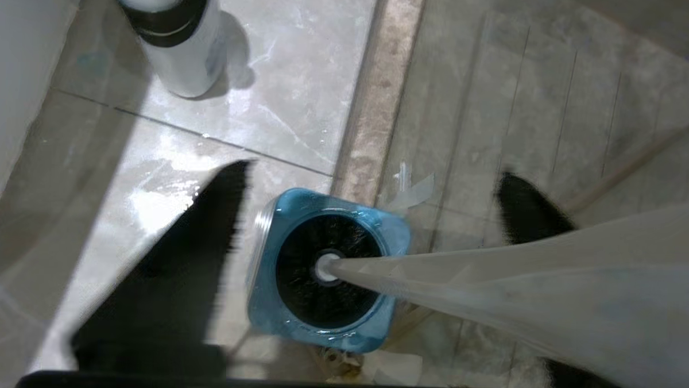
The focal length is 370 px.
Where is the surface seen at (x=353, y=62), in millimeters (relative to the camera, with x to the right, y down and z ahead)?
(11, -155, 440)

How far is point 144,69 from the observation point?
37.6cm

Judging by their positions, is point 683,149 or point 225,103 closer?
point 225,103

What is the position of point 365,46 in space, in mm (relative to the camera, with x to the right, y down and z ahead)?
(25, -175, 443)

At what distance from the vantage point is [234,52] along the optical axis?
404mm

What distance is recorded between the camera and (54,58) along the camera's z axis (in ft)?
1.16

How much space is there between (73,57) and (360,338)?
378 mm

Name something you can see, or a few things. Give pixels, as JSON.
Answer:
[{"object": "white brush handle", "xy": [483, 276]}, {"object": "black band", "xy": [175, 40]}]

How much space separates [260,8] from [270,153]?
164 mm

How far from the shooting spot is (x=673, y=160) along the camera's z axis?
0.57 m

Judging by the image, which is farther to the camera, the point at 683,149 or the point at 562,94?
the point at 683,149

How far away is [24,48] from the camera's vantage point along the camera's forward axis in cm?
31.6

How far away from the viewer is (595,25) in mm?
544

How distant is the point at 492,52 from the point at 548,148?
0.15 metres

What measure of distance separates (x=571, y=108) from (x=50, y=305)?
2.158 feet

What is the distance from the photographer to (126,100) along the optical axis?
370 mm

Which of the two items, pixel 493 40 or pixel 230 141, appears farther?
pixel 493 40

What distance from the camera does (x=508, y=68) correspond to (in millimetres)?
491
